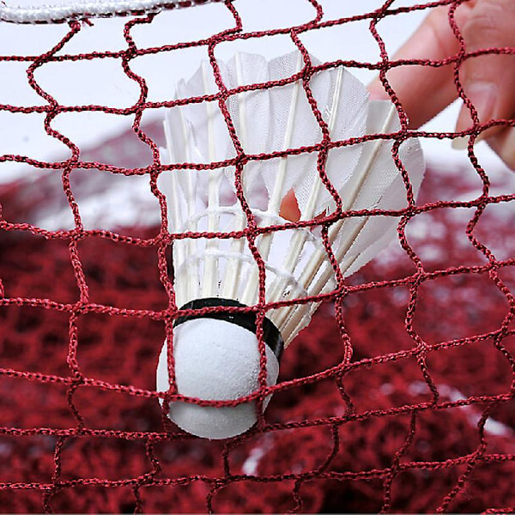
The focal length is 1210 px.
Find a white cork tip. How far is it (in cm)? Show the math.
Location: (215, 376)
Edge pixels: (213, 318), (216, 439)
Apparent size = √((216 - 213)² + (439 - 318)²) = 121 px
Physical size ≈ 2.5 cm
Distance from the camera = focal length × physical size / apparent size = 1210 × 2.5 / 121 = 25.0 cm
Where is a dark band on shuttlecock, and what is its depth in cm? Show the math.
Location: (235, 318)
Edge pixels: (187, 302), (281, 337)
Apparent size = √((281 - 187)² + (337 - 302)²) = 100 px
Physical size ≈ 2.2 cm
Distance from the camera = focal length × physical size / apparent size = 1210 × 2.2 / 100 = 26.6 cm
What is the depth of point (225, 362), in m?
0.247
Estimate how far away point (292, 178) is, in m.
0.276
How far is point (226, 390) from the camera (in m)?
0.248
